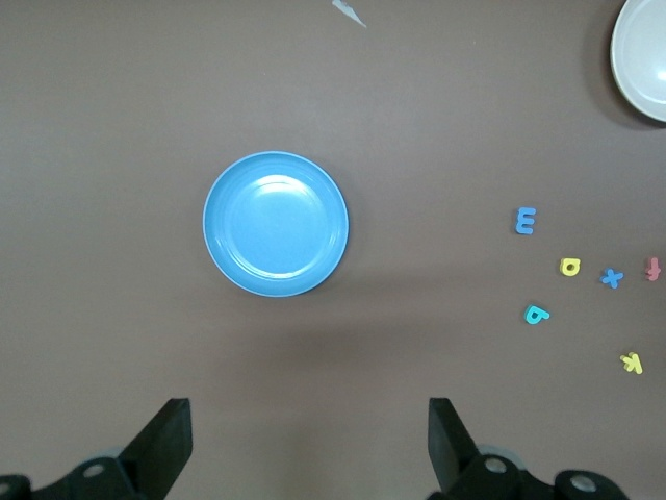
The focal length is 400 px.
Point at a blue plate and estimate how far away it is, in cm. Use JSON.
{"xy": [276, 221], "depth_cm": 56.4}
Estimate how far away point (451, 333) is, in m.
0.591
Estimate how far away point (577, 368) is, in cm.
59.7
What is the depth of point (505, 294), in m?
0.581
